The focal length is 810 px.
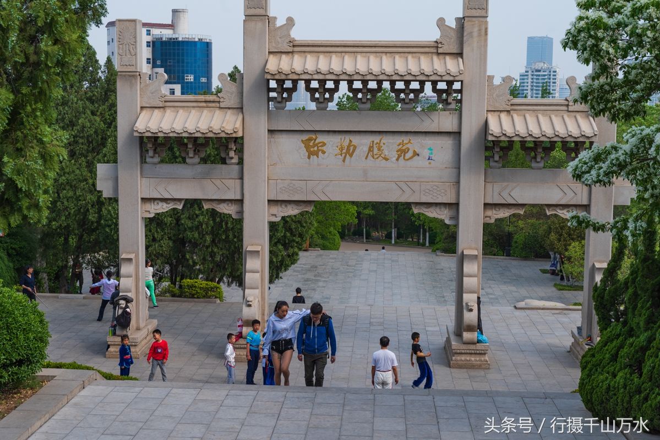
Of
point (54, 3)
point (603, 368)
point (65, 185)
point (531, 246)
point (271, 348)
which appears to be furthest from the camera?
point (531, 246)

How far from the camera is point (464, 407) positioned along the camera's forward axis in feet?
32.6

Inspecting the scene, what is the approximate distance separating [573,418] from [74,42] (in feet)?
35.4

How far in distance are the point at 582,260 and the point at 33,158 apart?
17.1m

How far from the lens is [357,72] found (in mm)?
14039

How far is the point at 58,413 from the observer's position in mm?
9578

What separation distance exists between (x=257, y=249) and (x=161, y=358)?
3001 mm

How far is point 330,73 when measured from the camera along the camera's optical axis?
1409 centimetres

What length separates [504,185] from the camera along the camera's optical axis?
575 inches

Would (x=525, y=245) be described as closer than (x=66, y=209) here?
No

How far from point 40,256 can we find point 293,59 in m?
11.7

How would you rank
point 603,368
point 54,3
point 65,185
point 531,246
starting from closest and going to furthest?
point 603,368 → point 54,3 → point 65,185 → point 531,246

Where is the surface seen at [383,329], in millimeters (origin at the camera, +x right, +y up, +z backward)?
(1120, -2304, -16938)

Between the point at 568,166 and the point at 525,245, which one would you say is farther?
the point at 525,245

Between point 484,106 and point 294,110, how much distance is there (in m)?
3.39

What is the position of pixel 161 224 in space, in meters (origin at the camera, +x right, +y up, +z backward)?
(-4.42, -0.12, -21.09)

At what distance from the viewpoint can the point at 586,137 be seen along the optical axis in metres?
13.9

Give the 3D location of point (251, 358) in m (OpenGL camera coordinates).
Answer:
(-1.20, -2.12, -12.39)

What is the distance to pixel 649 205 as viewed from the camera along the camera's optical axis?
9.02m

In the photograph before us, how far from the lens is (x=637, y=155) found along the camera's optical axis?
8688 mm

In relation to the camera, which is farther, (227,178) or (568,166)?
(227,178)

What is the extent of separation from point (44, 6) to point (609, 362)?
1090cm

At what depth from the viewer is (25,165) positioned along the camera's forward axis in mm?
14273
